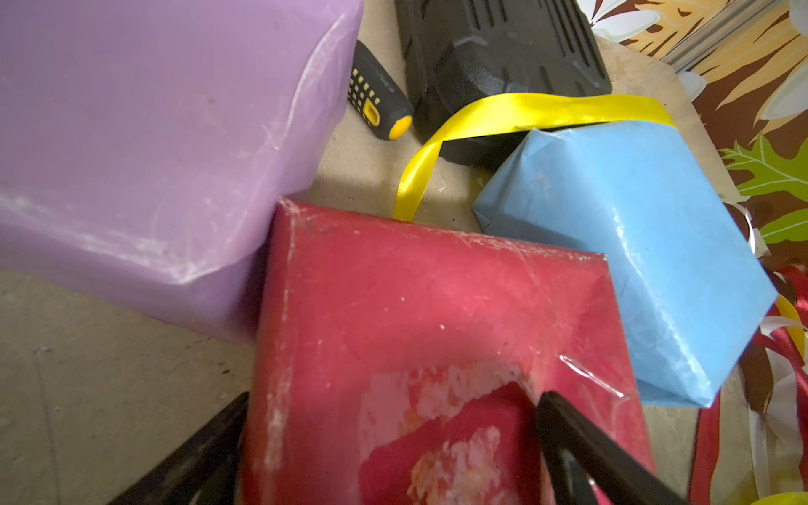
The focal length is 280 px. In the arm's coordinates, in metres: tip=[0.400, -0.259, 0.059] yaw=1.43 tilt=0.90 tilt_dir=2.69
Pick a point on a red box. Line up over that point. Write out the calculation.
Red box: at (437, 305)
Spot straight below the gripper: (402, 409)
Gap right in the image ≈ 0.001 m
Gap up in the image ≈ 0.028 m
Image right, in the arm's axes = (cos(yaw), sin(yaw)) = (cos(1.43), sin(1.43)) = (0.140, 0.990)
Image up, in the arm's axes = (-sin(yaw), cos(yaw)) = (-0.990, 0.140)
Move = gap right · image right + gap up · image up = 0.001 · (0.140, 0.990) + 0.028 · (-0.990, 0.140) = (-0.028, 0.005) m
Target = tip + move = (0.400, -0.259) + (-0.028, 0.005) = (0.372, -0.254) m
Length of the move = √((-0.028)² + 0.005²) = 0.028 m
Already lined up (within 0.02 m)? 0.028 ≥ 0.02, so no
